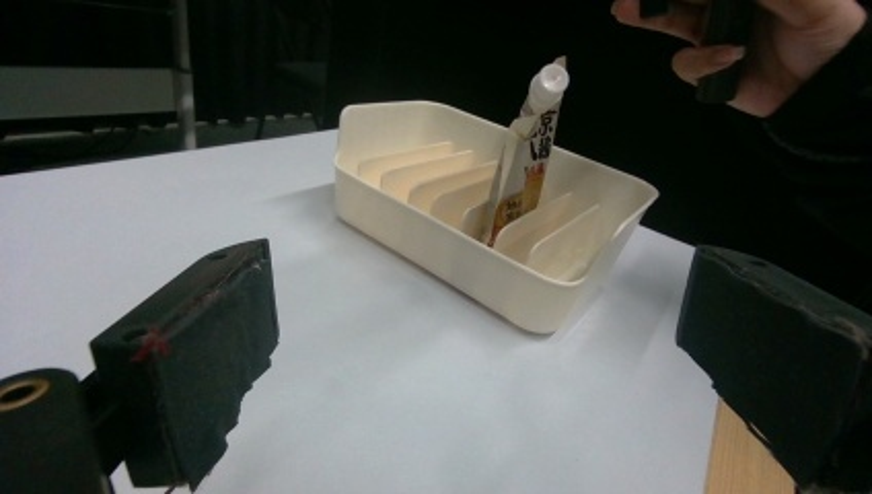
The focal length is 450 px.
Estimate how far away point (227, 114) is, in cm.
219.1
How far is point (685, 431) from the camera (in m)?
0.26
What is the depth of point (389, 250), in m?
0.36
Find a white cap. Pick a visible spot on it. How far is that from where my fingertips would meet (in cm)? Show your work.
Where the fingertips would meet: pixel (474, 276), depth ≈ 11.4 cm
White cap: pixel (550, 83), depth ≈ 26.1 cm
Forward = object depth - fingertip depth = 26.1 - 11.4 = 14.7 cm
Right of the fingertips ≈ 5.7 cm
Down from the fingertips ≈ -10.3 cm
Total distance = √(forward² + right² + down²) = √(14.7² + 5.7² + (-10.3)²) = 18.8 cm
